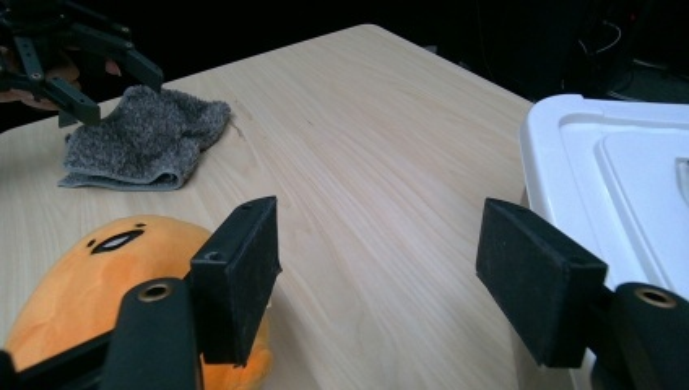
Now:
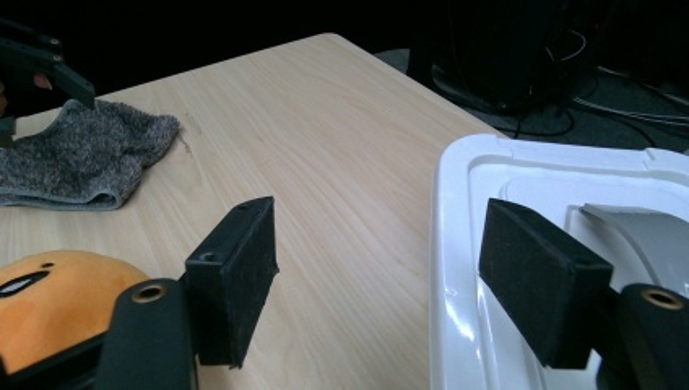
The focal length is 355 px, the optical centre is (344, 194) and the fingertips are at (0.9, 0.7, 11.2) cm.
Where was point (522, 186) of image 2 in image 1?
[620, 141]
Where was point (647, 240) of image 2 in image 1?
out of view
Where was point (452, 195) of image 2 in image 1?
[548, 150]
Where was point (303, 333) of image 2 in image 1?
[372, 305]
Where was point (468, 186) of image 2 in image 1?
[562, 141]
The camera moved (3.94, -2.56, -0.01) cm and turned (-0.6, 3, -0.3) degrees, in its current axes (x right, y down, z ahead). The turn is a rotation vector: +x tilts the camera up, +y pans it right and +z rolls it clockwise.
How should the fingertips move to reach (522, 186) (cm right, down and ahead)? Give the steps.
Same point in image 1: (620, 141)
Lens distortion: small
Corrected for the turn = (620, 141) rotated by (0.6, -3, 0.3) degrees = (592, 141)
Parallax in x = 592 - 522 = 70 px
Pixels from centre = 592 - 344 = 248 px
Depth = (focal length * move right - pixels from centre * move ahead) / parallax = (355 * 3.94 - 248 * (-0.01)) / 70 = (1398.7 - (-2.48)) / 70 = 1401.18 / 70 = 20.0 cm
Right of the camera = (x - centre x) * depth / focal length = (522 - 344) * 20.0 / 355 = 10.0 cm
Down from the camera = (y - centre y) * depth / focal length = (186 - 194) * 20.0 / 355 = -0.5 cm
From the fingertips = (right, down, depth) - fingertips = (10.0, -0.5, 20.0) - (0.9, 0.7, 11.2) = (9.1, -1.2, 8.8) cm
Between the fingers? no
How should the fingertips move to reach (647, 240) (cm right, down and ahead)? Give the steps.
Same point in image 1: out of view, so can't triangulate
Estimated depth: about 13.7 cm
Right of the camera: about 11.9 cm
Down from the camera: about 1.8 cm
From the fingertips = (right, down, depth) - fingertips = (11.9, 1.8, 13.7) - (0.9, 0.7, 11.2) = (11.0, 1.1, 2.5) cm
Between the fingers? no
